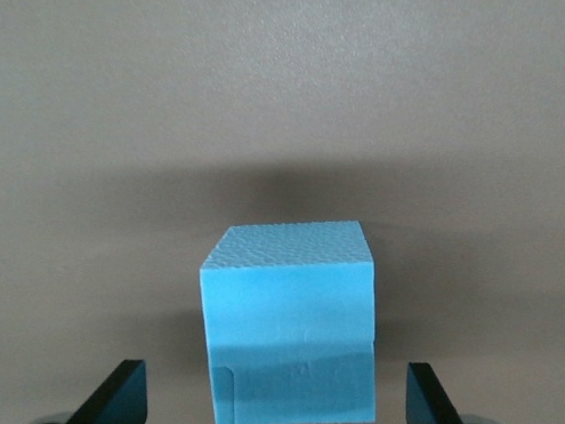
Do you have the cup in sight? No
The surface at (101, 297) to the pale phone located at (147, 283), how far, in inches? Not in view
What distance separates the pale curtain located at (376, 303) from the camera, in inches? Not in this picture
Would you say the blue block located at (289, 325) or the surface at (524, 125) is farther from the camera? The surface at (524, 125)
